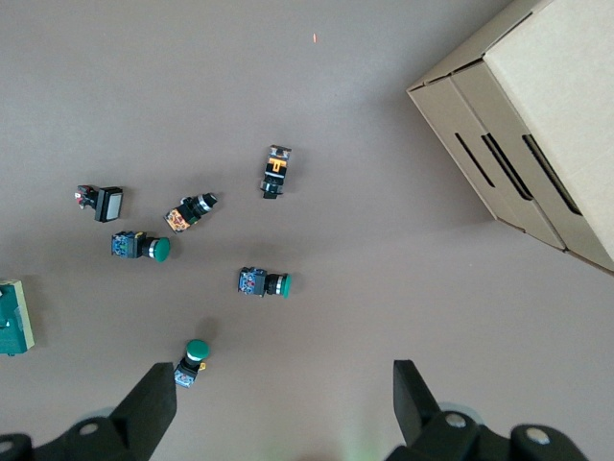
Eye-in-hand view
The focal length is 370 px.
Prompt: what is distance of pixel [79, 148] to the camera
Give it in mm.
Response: ~547 millimetres.

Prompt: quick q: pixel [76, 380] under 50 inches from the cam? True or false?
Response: True.

